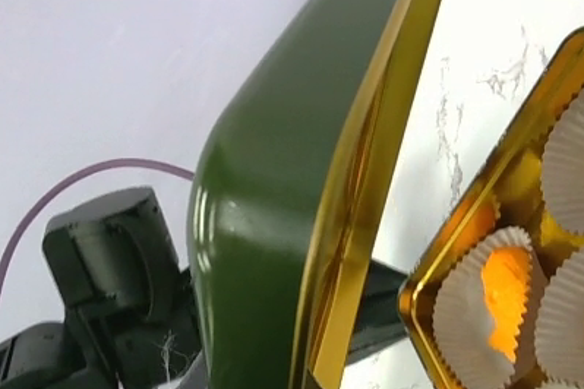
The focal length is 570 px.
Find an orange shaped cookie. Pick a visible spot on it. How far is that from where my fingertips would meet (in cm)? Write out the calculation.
Where the fingertips would meet: at (253, 351), depth ≈ 14.9 cm
Orange shaped cookie: at (505, 271), depth ≈ 29.6 cm
Ahead = object depth − fingertip depth = 29.6 − 14.9 = 14.7 cm
Right of the fingertips ≈ 12.9 cm
Down from the fingertips ≈ -2.1 cm
Straight-line distance = √(ahead² + right² + down²) = √(14.7² + 12.9² + (-2.1)²) = 19.7 cm
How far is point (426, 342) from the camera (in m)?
0.33
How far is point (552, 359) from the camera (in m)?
0.26
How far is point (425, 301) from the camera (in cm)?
33.5
